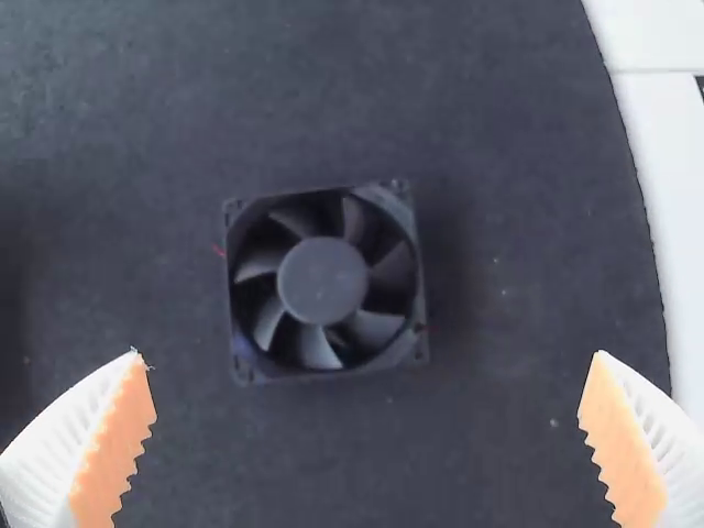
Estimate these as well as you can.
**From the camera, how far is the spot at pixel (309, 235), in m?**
0.297 m

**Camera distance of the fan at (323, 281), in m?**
0.291 m

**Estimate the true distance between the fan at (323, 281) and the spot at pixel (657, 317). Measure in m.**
0.196 m

